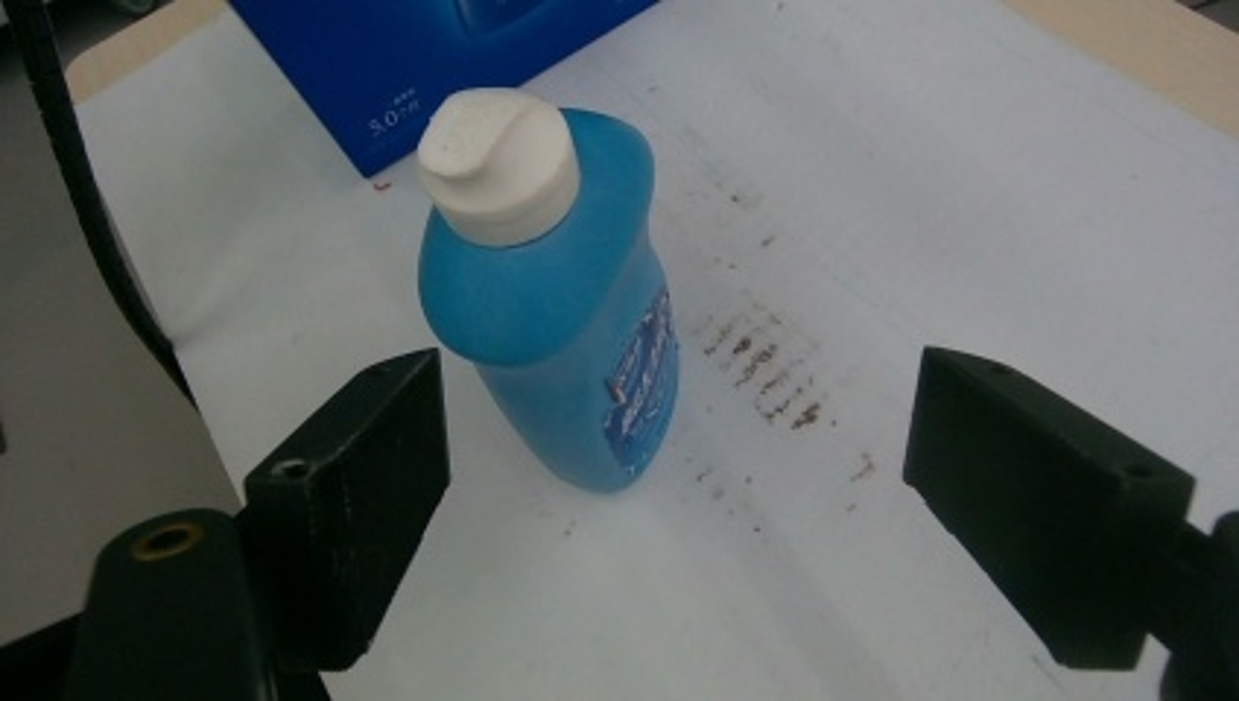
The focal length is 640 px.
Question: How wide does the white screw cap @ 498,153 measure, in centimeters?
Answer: Approximately 3.2 cm.

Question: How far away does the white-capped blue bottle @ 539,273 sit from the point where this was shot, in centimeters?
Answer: Depth: 14.1 cm.

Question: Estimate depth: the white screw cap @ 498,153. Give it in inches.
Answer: Roughly 4.7 in.

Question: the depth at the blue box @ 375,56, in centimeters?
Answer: 32.2 cm.

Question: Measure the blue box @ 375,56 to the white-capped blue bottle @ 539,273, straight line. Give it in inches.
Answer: Best guess: 9.8 in.

